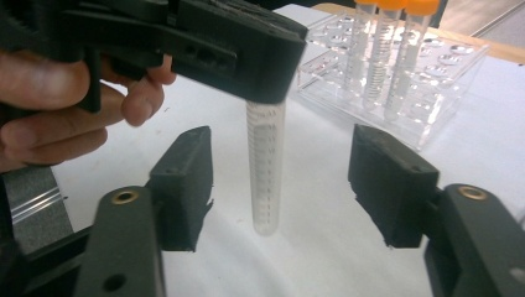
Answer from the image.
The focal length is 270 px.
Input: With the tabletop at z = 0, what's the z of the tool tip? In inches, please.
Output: 4.0
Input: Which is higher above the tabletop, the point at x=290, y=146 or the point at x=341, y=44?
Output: point at x=341, y=44
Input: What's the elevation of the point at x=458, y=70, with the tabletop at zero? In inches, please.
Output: 2.8
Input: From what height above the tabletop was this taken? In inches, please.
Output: 7.5
